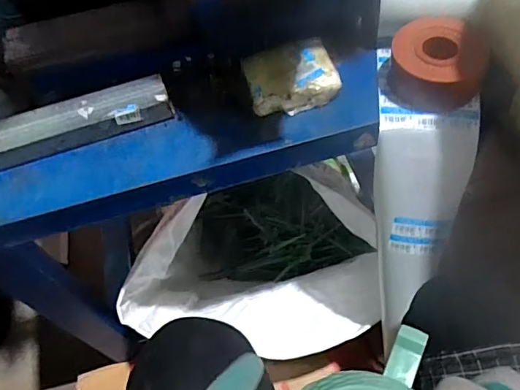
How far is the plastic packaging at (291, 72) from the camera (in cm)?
53.1
